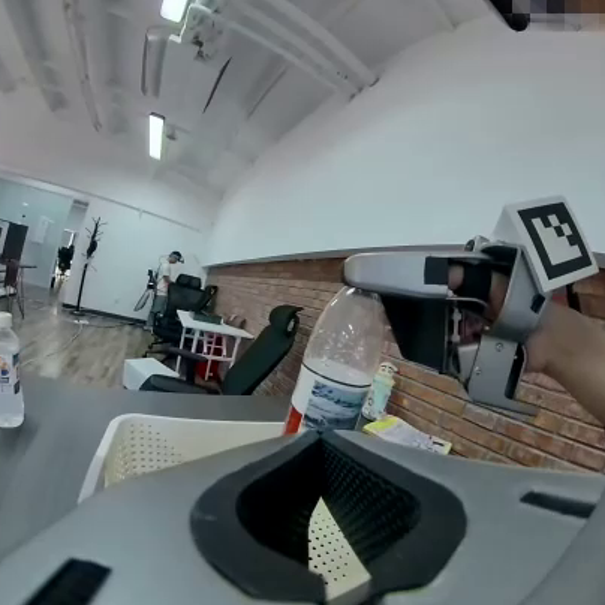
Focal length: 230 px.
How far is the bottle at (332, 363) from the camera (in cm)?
18.8
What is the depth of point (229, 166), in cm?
334.3
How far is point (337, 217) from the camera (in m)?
1.171
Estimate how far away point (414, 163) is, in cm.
83.4
